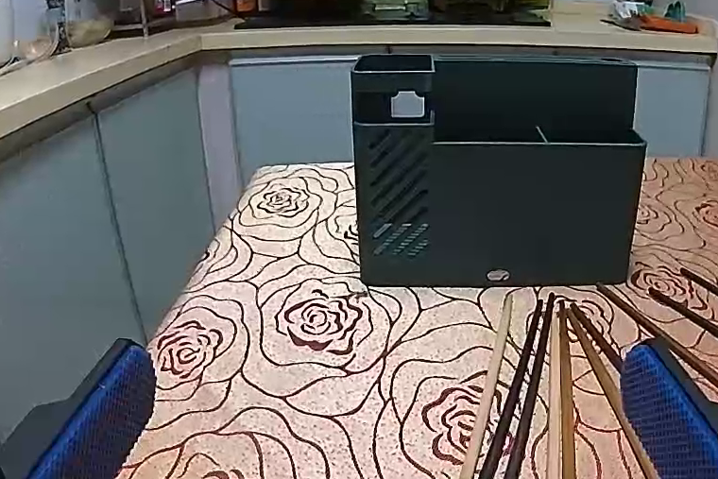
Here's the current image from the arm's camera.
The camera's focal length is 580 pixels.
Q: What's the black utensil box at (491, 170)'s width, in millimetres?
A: 204 millimetres
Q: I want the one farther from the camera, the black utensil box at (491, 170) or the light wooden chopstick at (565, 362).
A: the black utensil box
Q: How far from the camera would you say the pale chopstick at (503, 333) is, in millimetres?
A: 365 millimetres
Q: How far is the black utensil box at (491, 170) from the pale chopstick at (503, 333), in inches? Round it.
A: 4 inches
